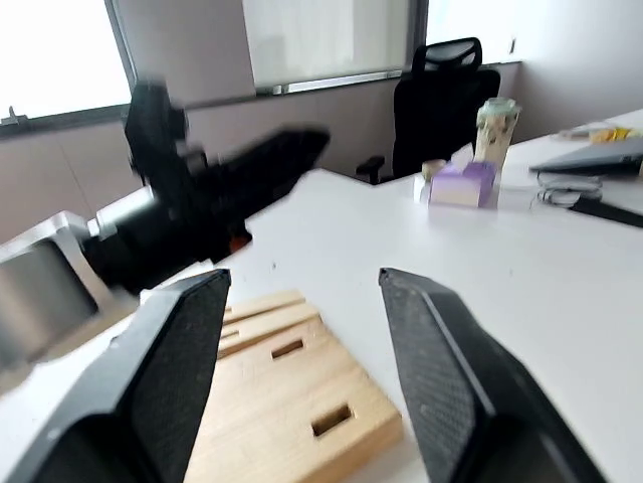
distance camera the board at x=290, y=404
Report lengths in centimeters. 25.4 centimetres.
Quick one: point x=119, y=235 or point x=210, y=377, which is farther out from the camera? Point x=119, y=235.
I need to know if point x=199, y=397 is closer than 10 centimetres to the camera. Yes.
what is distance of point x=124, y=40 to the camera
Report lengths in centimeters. 107.0 centimetres.
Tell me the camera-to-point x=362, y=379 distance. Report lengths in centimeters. 26.5 centimetres.
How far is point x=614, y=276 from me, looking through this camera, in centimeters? 38.2 centimetres.
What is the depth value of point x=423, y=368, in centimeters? 7.2 centimetres.
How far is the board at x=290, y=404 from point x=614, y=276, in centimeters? 42.9 centimetres.
